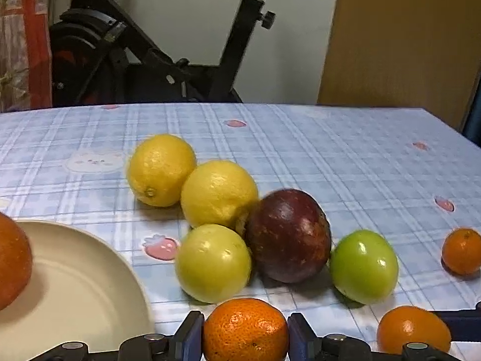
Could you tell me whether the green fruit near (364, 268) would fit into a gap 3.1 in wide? yes
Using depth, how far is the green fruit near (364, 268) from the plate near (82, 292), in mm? Estimated: 165 mm.
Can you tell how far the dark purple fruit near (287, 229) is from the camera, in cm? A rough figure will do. Roughly 21 cm.
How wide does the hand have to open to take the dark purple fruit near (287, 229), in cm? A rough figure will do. About 5 cm across.
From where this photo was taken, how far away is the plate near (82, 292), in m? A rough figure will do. About 0.20 m.
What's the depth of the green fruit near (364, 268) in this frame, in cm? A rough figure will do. The green fruit near (364, 268) sits about 21 cm away.
